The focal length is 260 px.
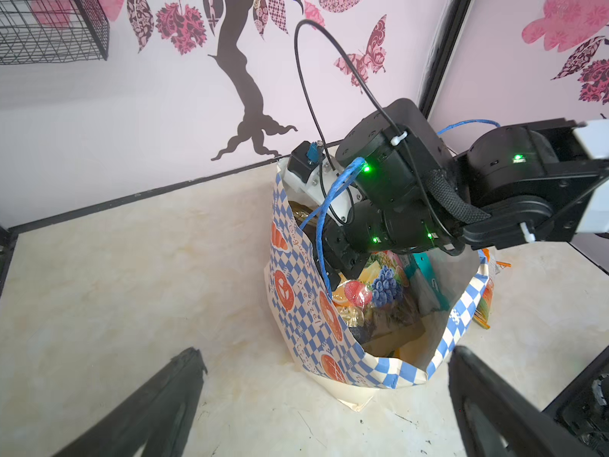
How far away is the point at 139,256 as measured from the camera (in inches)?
21.56

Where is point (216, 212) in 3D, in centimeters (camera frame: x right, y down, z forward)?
(-20.5, -3.6, 61.6)

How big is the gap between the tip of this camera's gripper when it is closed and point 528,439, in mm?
60

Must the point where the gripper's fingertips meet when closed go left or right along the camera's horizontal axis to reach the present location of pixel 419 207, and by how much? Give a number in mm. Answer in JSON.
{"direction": "right", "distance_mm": 93}

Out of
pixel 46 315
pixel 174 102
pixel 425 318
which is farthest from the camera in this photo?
pixel 174 102

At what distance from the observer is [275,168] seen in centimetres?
71.6

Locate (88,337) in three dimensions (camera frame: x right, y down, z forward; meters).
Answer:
(-0.353, 0.166, 0.455)

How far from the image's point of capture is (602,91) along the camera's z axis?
18.58 inches

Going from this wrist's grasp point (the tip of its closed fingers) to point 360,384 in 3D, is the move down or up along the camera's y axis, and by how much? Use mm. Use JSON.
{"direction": "down", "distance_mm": 91}

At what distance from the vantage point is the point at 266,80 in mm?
626

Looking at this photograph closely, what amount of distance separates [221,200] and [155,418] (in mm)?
598

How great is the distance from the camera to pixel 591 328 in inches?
17.45

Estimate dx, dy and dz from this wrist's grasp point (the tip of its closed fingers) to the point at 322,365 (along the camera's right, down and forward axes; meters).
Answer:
(0.016, 0.099, 0.202)

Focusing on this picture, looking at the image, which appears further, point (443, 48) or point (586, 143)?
point (443, 48)

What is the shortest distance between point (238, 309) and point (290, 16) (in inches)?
23.17

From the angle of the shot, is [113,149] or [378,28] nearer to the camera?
[113,149]

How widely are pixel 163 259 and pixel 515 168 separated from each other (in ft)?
1.897

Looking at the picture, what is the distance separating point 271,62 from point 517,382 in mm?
766

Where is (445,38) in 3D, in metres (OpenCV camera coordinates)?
(0.427, -0.536, 0.717)

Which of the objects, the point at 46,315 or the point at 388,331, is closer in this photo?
the point at 388,331

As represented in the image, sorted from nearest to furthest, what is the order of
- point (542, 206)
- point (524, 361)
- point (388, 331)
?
point (542, 206), point (388, 331), point (524, 361)

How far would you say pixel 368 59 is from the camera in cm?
69.8

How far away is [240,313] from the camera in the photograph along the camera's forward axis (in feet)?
1.547

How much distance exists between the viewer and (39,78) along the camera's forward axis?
468 millimetres

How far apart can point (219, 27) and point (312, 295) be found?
1.780ft

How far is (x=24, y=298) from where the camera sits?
0.499 m

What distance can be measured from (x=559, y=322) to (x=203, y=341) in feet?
2.113
